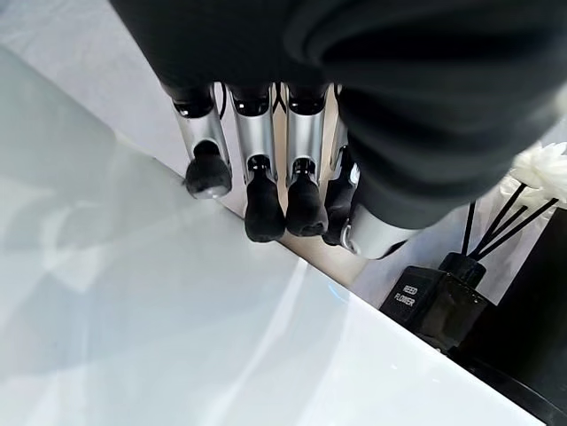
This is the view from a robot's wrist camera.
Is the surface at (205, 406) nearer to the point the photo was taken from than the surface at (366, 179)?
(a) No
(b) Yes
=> (a) No
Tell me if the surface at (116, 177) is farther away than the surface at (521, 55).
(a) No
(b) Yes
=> (b) Yes
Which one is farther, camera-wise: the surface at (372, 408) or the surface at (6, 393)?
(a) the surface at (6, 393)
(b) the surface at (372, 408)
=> (b) the surface at (372, 408)
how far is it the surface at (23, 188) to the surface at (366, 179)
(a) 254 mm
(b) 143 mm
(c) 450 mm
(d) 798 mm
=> (b) 143 mm
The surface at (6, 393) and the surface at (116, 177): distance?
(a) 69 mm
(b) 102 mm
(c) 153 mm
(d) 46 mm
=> (b) 102 mm
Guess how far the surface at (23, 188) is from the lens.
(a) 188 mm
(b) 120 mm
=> (b) 120 mm
